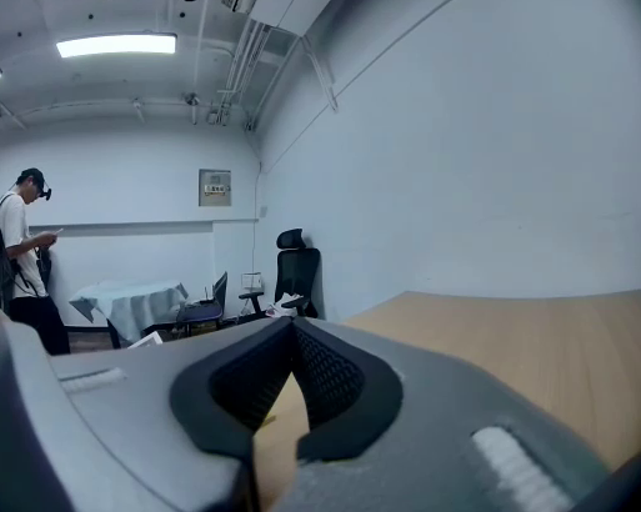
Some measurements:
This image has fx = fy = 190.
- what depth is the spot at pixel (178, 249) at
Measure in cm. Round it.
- approximately 197cm
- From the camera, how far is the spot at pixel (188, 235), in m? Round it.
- approximately 2.02m
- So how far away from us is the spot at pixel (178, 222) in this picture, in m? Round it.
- approximately 1.93m
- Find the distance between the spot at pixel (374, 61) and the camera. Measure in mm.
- approximately 781mm
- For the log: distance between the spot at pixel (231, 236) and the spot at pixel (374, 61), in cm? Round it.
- approximately 233cm
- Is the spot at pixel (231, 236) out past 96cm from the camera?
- yes
